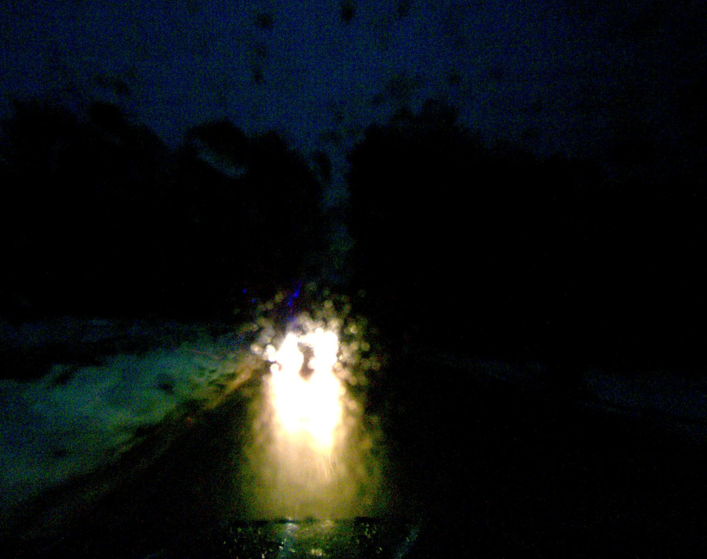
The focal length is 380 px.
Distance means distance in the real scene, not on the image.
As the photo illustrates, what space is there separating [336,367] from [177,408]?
8677 millimetres

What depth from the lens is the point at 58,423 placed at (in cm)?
385

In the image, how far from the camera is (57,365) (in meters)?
5.18

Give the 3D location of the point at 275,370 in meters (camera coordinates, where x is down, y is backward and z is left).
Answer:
(3.37, -13.43, 2.98)

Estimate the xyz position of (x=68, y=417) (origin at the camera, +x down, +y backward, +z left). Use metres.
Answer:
(1.74, -4.13, 3.65)

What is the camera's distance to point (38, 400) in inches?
166

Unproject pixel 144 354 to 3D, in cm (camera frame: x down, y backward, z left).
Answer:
(179, -834, 510)

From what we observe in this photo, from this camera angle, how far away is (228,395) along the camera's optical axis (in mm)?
8261

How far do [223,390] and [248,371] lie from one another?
370 cm

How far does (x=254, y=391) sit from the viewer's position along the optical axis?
9175 millimetres

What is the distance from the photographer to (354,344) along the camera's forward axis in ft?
100

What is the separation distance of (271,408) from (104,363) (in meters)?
3.43

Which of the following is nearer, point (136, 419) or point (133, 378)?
point (136, 419)

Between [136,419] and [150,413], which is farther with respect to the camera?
[150,413]

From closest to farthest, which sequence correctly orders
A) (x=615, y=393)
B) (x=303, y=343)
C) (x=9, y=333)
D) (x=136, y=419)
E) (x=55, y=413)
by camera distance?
(x=55, y=413), (x=136, y=419), (x=9, y=333), (x=303, y=343), (x=615, y=393)

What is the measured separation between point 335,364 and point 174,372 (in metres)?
8.29

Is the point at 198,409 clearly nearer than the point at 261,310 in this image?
Yes

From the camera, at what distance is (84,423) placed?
417 centimetres

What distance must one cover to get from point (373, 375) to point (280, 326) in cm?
2492

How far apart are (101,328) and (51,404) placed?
10.8 metres

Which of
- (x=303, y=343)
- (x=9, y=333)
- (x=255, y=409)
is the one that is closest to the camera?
(x=255, y=409)

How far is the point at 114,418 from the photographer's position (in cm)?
465

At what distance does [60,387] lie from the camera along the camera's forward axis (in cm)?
484
